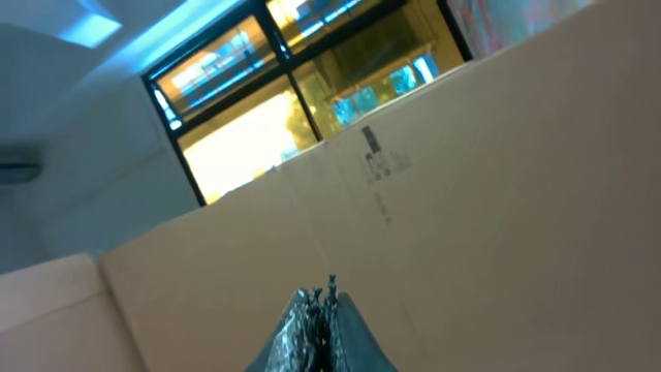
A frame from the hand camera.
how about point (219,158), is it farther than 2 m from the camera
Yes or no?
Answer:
yes
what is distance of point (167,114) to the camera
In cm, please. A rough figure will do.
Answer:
296 cm
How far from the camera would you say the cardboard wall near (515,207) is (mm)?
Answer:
709 mm
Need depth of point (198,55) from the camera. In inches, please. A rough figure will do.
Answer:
112 in
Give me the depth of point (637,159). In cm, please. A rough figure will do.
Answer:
64 cm
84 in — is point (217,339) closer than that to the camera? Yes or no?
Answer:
yes
